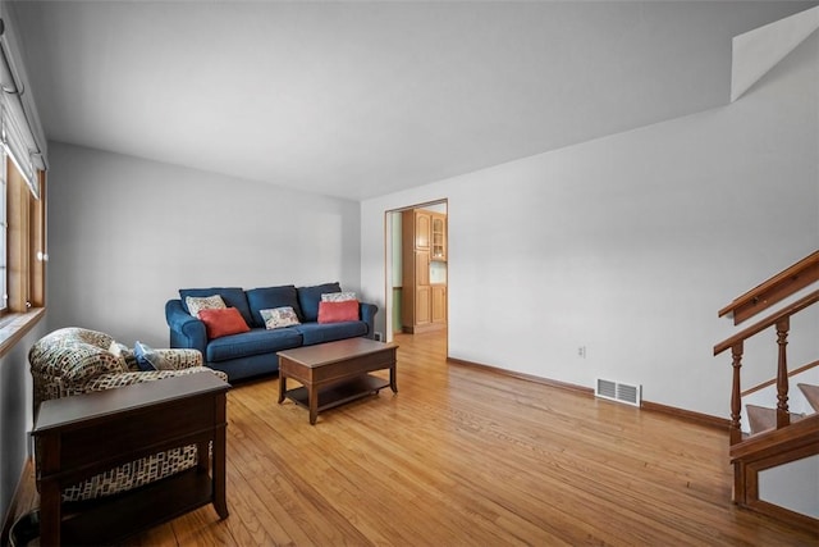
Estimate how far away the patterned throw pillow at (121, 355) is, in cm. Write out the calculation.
Edges: (111, 341), (136, 370)
True size ≈ 23.1 cm
Apparent size = √((136 − 111)² + (370 − 341)²) = 38 px
Focal length ≈ 340 px
Distance = focal length × true size ÷ apparent size = 340 × 23.1 ÷ 38 = 206.7 cm
